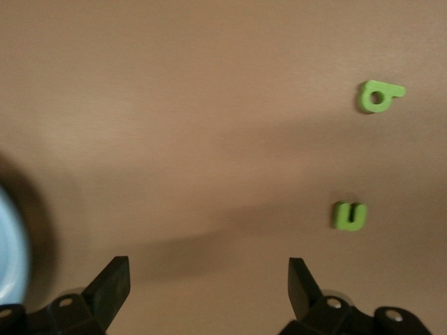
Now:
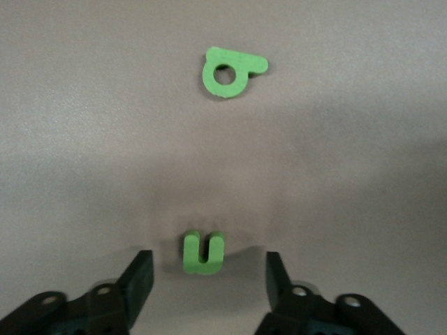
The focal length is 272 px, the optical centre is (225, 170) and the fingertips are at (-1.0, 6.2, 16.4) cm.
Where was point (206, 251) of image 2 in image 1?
[352, 215]
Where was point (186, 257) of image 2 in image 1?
[341, 218]
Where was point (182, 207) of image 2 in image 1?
[337, 185]
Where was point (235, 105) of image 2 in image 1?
[381, 117]
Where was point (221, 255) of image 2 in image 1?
[364, 217]
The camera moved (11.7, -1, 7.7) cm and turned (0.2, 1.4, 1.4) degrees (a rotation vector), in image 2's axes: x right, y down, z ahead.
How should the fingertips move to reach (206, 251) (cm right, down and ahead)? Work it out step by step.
Same point in image 1: (352, 215)
Lens distortion: small
Corrected for the turn = (352, 215) rotated by (-0.2, -1.4, -1.4) degrees = (345, 212)
Shift in x = 345 - 206 = 139 px
Pixels from centre = 345 - 225 = 120 px
Depth = (focal length * move right - pixels from centre * move ahead) / shift = (272 * 11.7 - 120 * 7.7) / 139 = (3182.4 - 924) / 139 = 2258.4 / 139 = 16.2 cm
Right of the camera = (x - centre x) * depth / focal length = (206 - 225) * 16.2 / 272 = -1.1 cm
Down from the camera = (y - centre y) * depth / focal length = (251 - 170) * 16.2 / 272 = 4.8 cm
From the fingertips = (right, down, depth) - fingertips = (-1.1, 4.8, 16.2) - (-1.0, 6.2, 16.4) = (-0.1, -1.4, -0.2) cm
If I closed now, would that point be between the fingertips? maybe
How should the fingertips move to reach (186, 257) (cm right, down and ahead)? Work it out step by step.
Same point in image 1: (341, 218)
Lens distortion: small
Corrected for the turn = (341, 218) rotated by (-0.2, -1.4, -1.4) degrees = (334, 216)
Shift in x = 334 - 186 = 148 px
Pixels from centre = 334 - 225 = 109 px
Depth = (focal length * move right - pixels from centre * move ahead) / shift = (272 * 11.7 - 109 * 7.7) / 148 = (3182.4 - 839.3) / 148 = 2343.1 / 148 = 15.8 cm
Right of the camera = (x - centre x) * depth / focal length = (186 - 225) * 15.8 / 272 = -2.3 cm
Down from the camera = (y - centre y) * depth / focal length = (257 - 170) * 15.8 / 272 = 5.1 cm
From the fingertips = (right, down, depth) - fingertips = (-2.3, 5.1, 15.8) - (-1.0, 6.2, 16.4) = (-1.3, -1.1, -0.6) cm
If I closed now, would that point be between the fingertips? maybe
